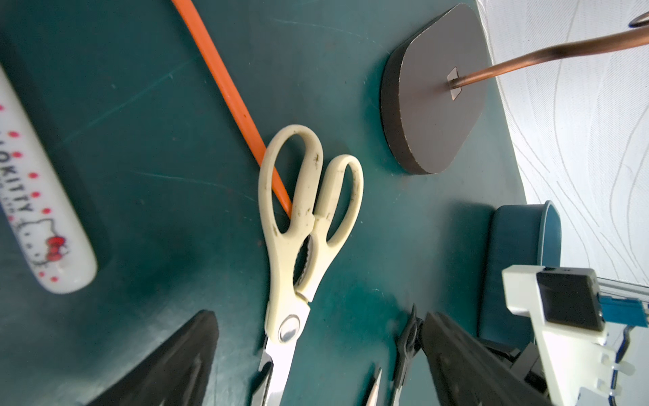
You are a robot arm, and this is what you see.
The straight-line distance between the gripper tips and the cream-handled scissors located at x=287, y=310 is 4 cm.
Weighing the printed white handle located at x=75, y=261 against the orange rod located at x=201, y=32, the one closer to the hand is the printed white handle.
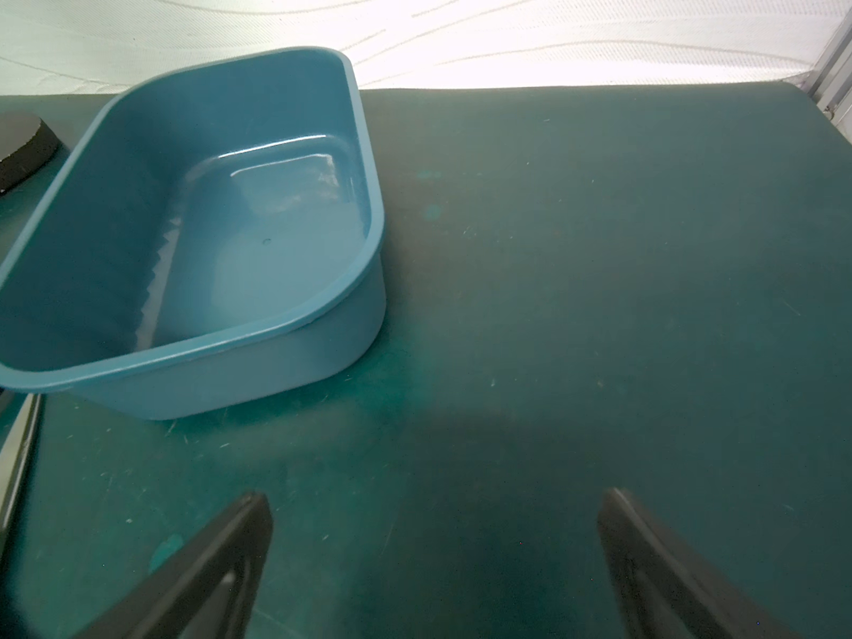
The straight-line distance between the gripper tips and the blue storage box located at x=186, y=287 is 21 cm.
